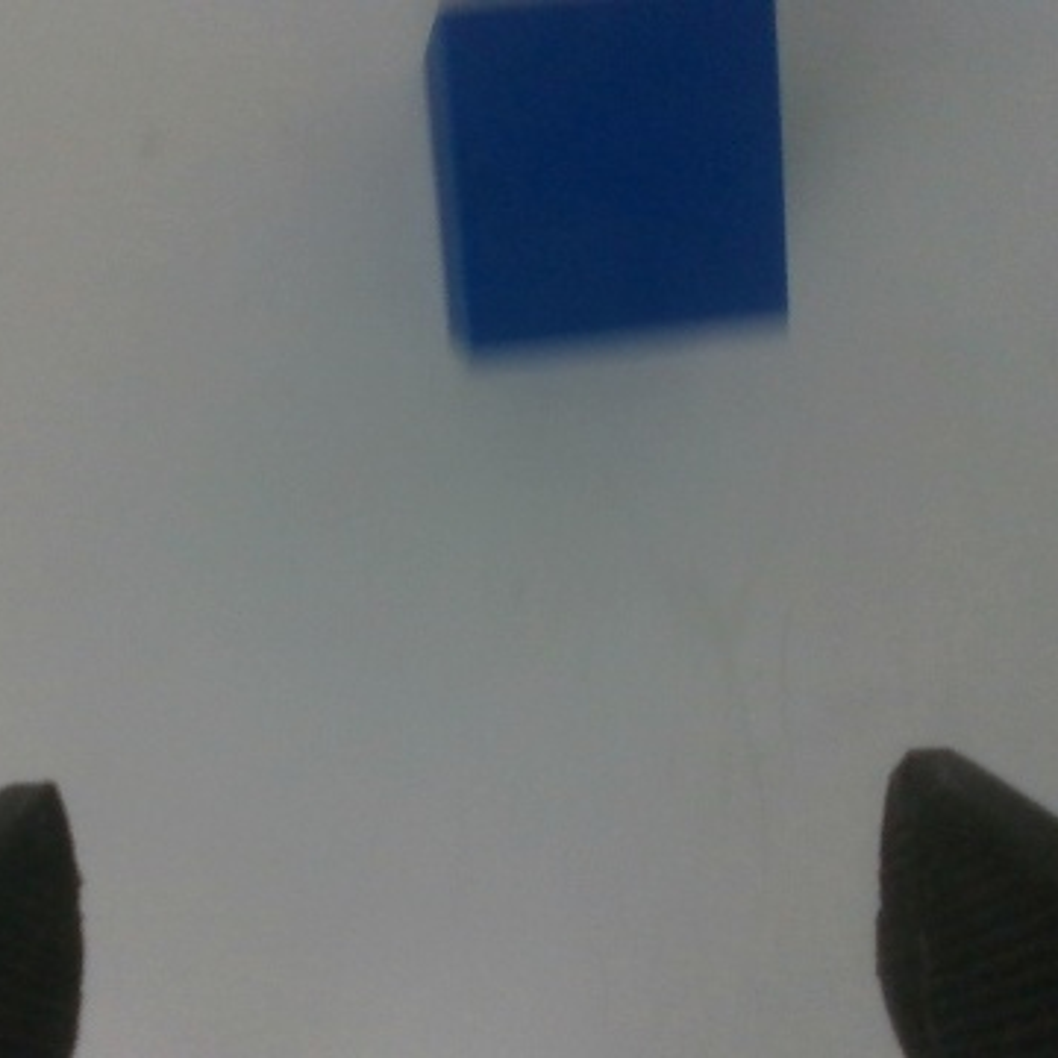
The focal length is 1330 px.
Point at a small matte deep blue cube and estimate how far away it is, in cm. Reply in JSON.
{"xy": [603, 98], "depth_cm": 19.6}
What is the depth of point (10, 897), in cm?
10.1
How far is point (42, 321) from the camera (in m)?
0.246
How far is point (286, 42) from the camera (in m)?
0.241
